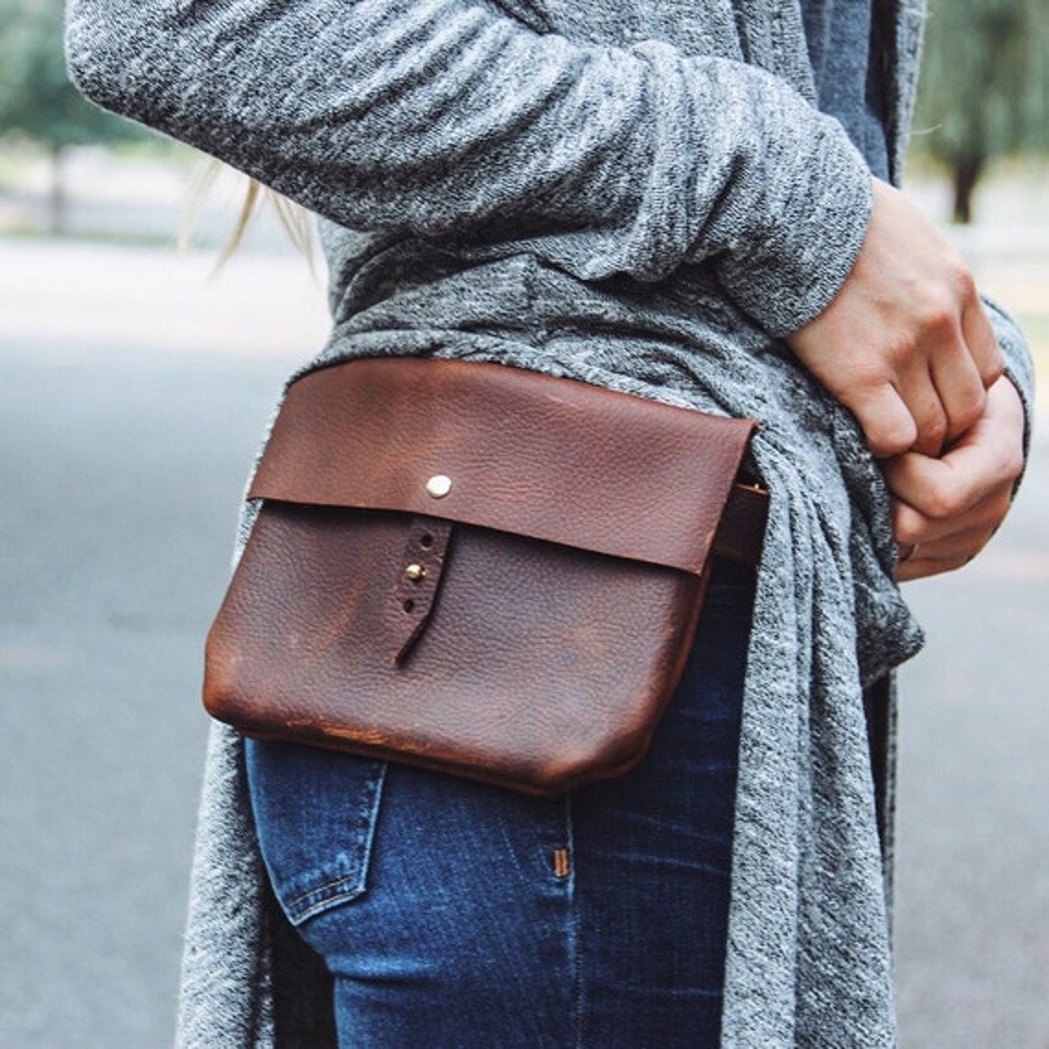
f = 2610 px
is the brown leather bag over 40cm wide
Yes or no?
No
